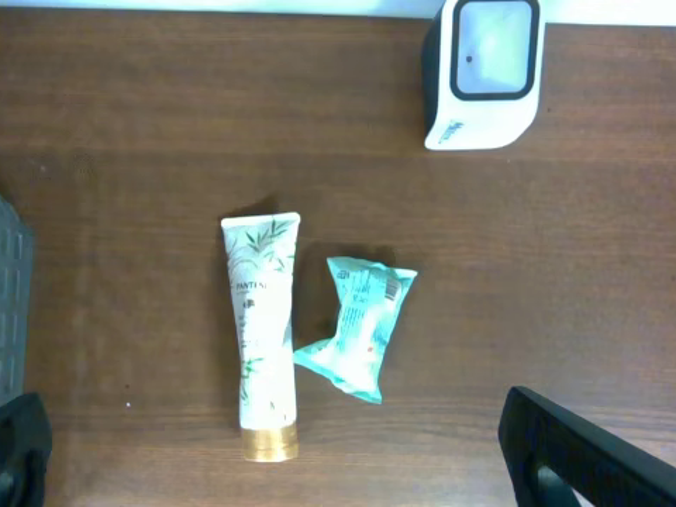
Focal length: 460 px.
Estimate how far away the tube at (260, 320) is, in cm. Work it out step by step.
True size ≈ 21.0 cm
Edges: (260, 216), (260, 461)
Size in pixels = 461 − 216 = 245 px
Depth = focal length × true size / size in pixels = 460 × 21.0 / 245 = 39.4 cm
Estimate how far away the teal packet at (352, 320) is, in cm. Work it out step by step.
True size ≈ 11.2 cm
Edges: (335, 385), (369, 261)
Size in pixels = √((369 − 335)² + (385 − 261)²) = 129 px
Depth = focal length × true size / size in pixels = 460 × 11.2 / 129 = 39.9 cm
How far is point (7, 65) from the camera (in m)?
0.46
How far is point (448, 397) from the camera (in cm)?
42.7
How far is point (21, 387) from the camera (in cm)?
41.7
